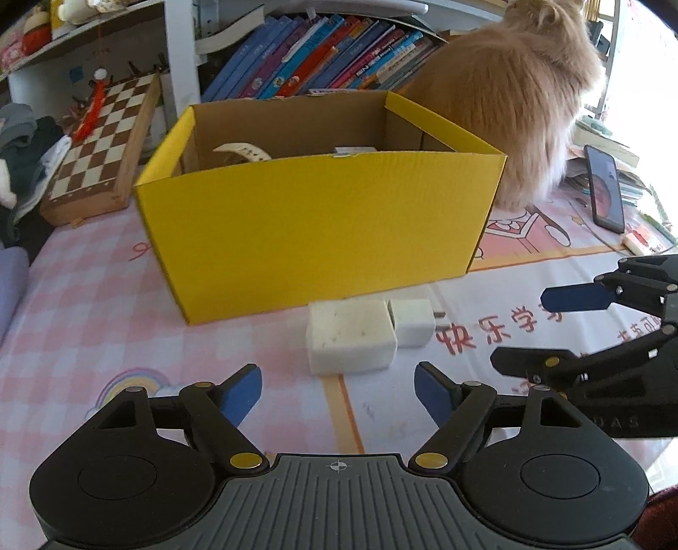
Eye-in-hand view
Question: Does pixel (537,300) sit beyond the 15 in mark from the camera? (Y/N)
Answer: N

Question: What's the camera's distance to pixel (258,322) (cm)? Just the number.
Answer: 22.2

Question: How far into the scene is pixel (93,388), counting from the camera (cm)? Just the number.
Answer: 17.0

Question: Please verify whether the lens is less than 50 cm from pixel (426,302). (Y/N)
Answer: Y

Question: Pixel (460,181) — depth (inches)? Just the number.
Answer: 7.4

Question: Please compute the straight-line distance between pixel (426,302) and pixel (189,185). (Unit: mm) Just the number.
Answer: 164

